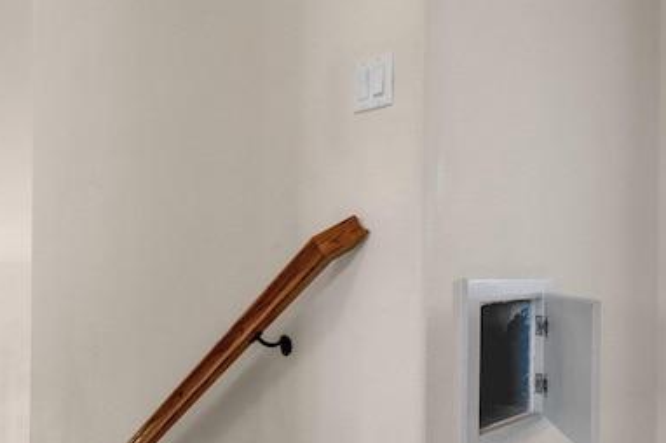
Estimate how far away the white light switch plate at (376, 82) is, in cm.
141.6
